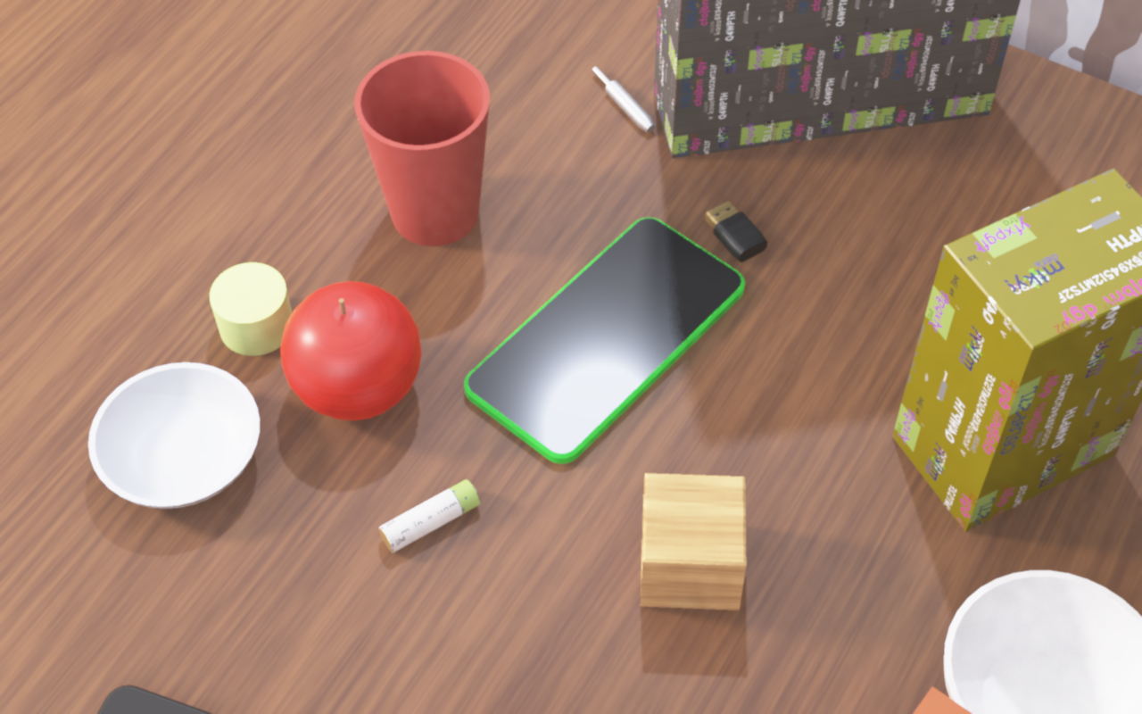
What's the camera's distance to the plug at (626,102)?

39.2 inches

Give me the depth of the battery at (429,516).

32.8 inches

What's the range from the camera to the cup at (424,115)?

36.8 inches

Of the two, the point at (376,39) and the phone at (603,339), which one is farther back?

the point at (376,39)

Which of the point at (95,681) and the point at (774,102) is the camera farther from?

the point at (774,102)

